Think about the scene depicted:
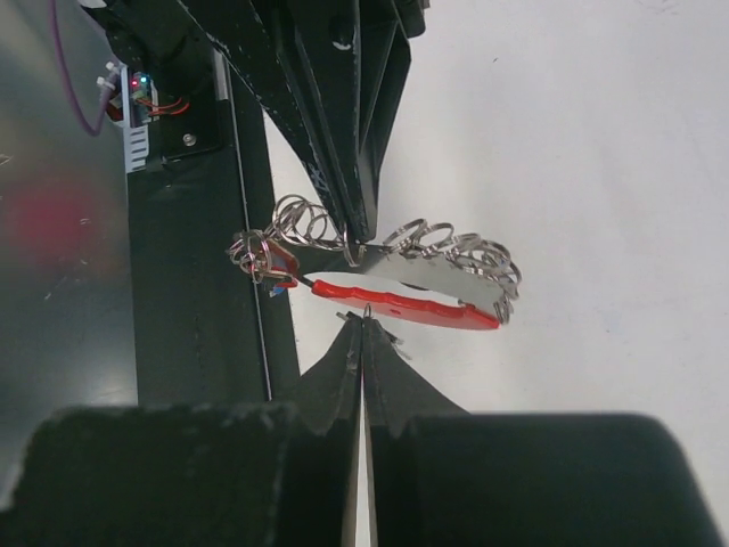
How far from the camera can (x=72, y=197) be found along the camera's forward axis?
1.627 ft

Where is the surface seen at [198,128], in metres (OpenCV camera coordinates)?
(-0.188, -0.171, 0.498)

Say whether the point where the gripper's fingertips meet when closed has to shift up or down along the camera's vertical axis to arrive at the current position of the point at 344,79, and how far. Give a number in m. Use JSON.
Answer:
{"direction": "up", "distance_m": 0.079}

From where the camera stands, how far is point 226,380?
0.43 meters

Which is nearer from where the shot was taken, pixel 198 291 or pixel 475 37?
pixel 198 291

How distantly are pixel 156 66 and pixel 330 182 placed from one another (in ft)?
1.32

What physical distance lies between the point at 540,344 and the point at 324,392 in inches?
14.99

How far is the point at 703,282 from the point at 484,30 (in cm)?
35.6

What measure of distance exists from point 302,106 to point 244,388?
0.34 m

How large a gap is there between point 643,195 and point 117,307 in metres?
0.55

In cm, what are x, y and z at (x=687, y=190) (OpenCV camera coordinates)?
(32.6, -9.0, 44.6)

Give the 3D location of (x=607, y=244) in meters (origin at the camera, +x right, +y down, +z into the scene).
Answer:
(0.241, -0.035, 0.440)

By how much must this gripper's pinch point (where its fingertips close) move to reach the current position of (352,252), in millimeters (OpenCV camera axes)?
(-4, -29, 42)

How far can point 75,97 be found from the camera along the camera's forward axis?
0.53m

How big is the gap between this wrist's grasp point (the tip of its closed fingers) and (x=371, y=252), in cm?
5.3

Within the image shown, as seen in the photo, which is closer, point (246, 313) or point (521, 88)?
point (246, 313)

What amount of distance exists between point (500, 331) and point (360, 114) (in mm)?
328

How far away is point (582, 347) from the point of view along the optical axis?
41.9cm

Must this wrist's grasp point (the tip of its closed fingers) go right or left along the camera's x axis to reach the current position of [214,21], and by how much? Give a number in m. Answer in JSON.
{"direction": "left", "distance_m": 0.042}

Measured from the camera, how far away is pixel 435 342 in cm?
43.1

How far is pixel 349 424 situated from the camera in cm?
7.2

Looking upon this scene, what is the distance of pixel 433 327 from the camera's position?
43.4 centimetres

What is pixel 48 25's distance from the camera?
0.56 m

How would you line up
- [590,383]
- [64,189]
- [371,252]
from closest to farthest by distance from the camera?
[371,252]
[590,383]
[64,189]

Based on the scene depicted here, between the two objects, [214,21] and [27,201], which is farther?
[27,201]

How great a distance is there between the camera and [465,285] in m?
0.18

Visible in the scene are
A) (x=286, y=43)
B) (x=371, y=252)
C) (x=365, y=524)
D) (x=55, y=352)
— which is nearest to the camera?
(x=365, y=524)
